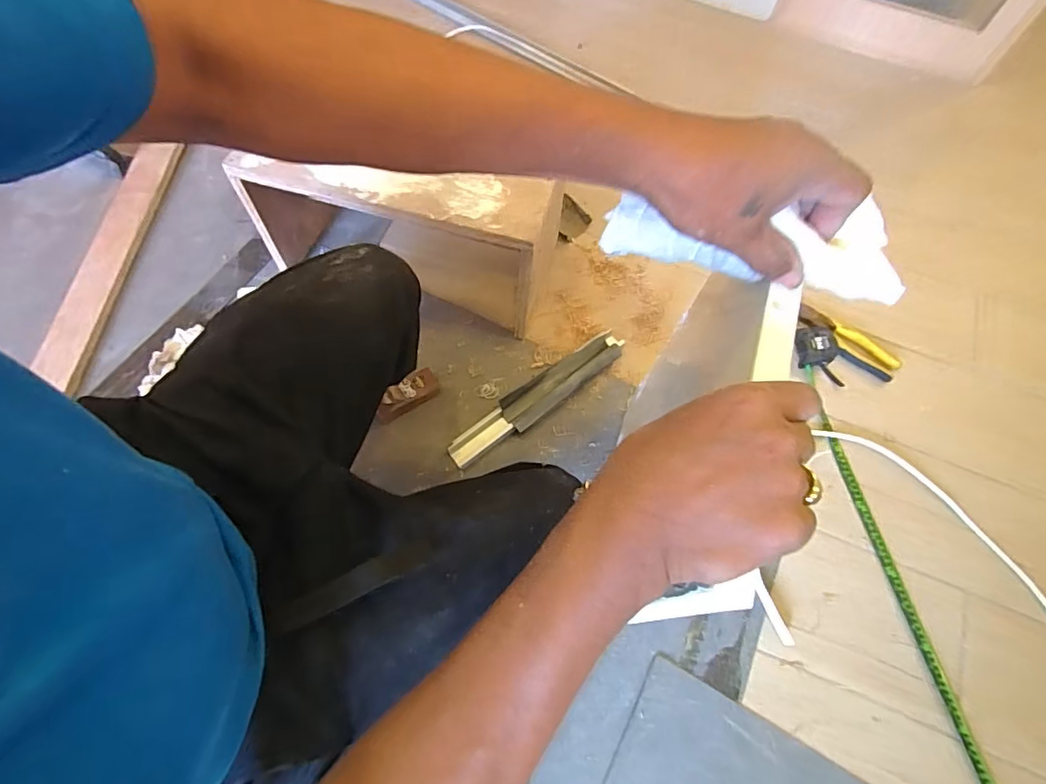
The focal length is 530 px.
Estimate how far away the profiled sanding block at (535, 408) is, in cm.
87.0
